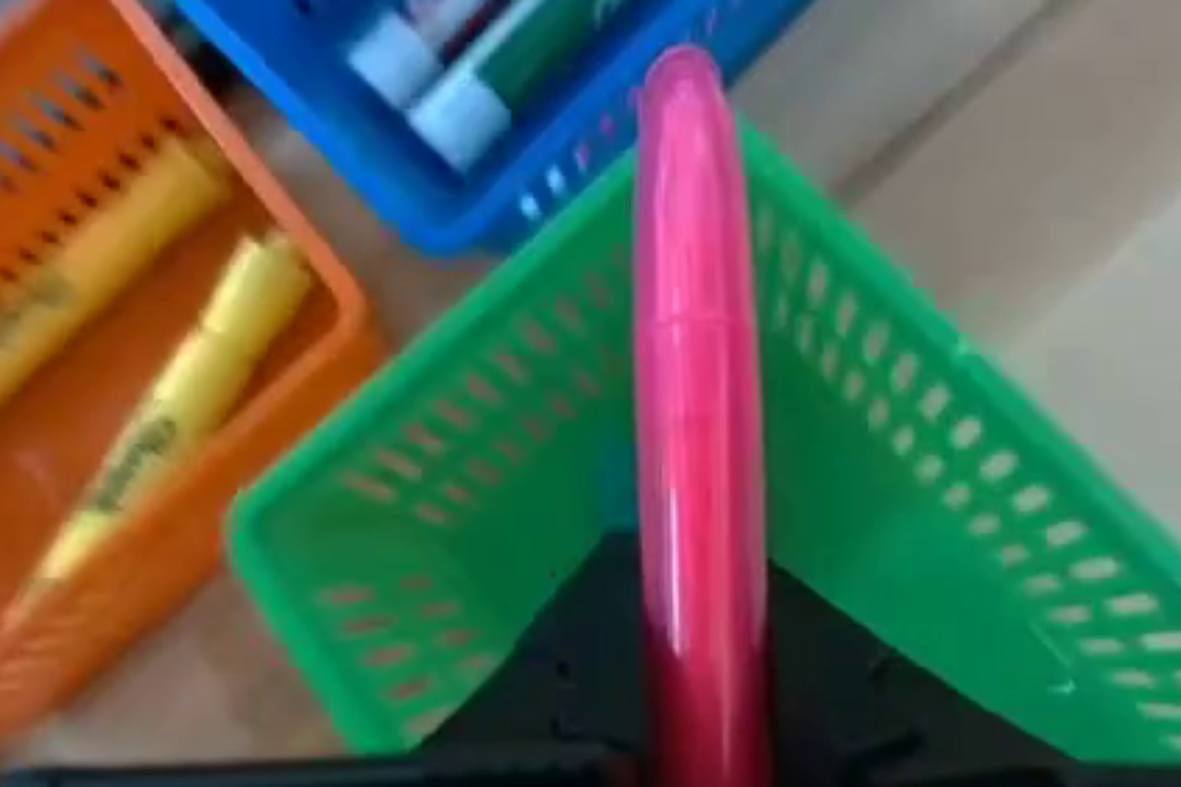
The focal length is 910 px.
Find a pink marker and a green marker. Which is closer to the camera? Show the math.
Pink marker: pixel (696, 286), depth ≈ 8.1 cm
Green marker: pixel (503, 87), depth ≈ 20.5 cm
Depths: 8.1 < 20.5
Closer: pink marker
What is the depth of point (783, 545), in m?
0.188
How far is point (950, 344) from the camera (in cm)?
13.4
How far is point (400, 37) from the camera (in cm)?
21.1
